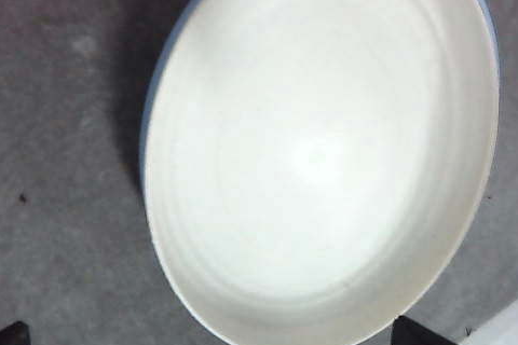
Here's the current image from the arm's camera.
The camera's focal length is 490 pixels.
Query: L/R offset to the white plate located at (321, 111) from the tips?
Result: The lateral offset of the white plate located at (321, 111) from the gripper fingertips is 53 millimeters to the right.
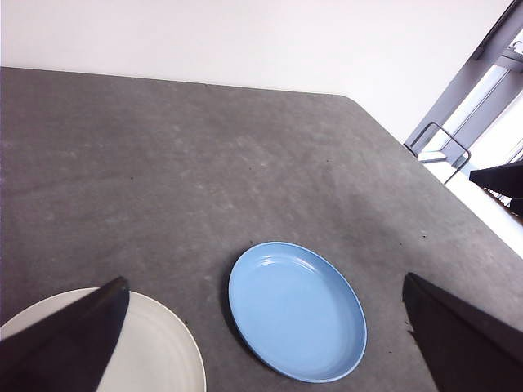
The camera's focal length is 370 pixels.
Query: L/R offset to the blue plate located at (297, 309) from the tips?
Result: The lateral offset of the blue plate located at (297, 309) from the gripper fingertips is 38 millimeters to the right.
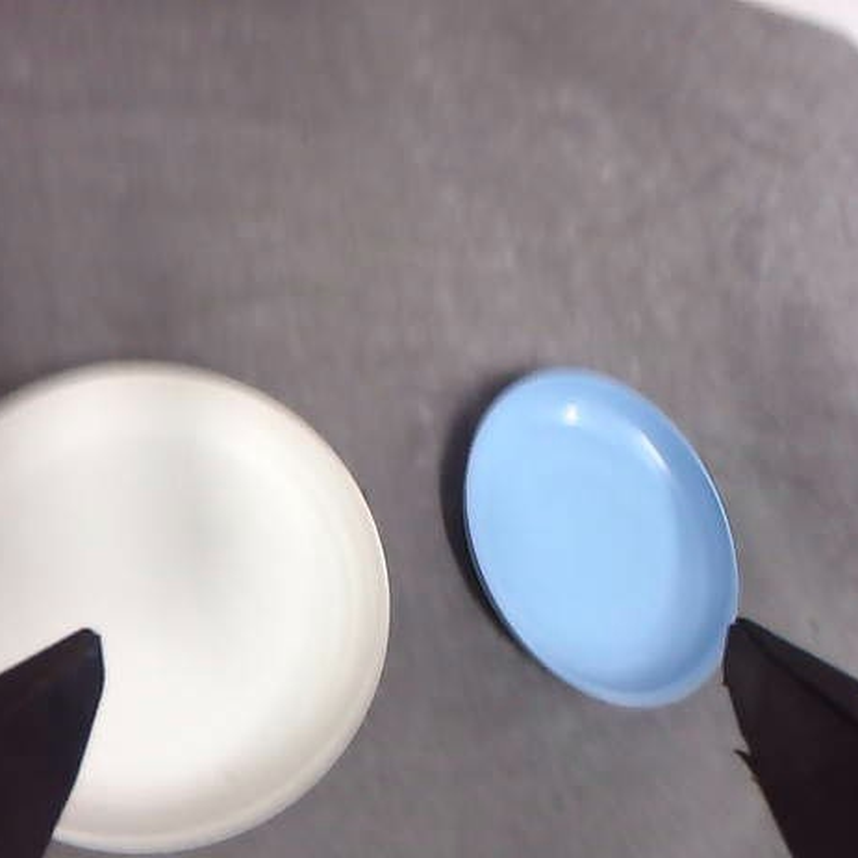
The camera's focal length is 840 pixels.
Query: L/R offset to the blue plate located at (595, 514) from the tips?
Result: The lateral offset of the blue plate located at (595, 514) from the gripper fingertips is 107 millimeters to the right.
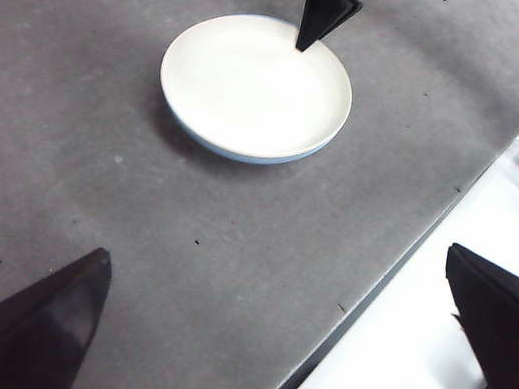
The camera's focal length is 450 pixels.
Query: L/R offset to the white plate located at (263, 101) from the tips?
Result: The lateral offset of the white plate located at (263, 101) from the gripper fingertips is 21 millimeters to the left.
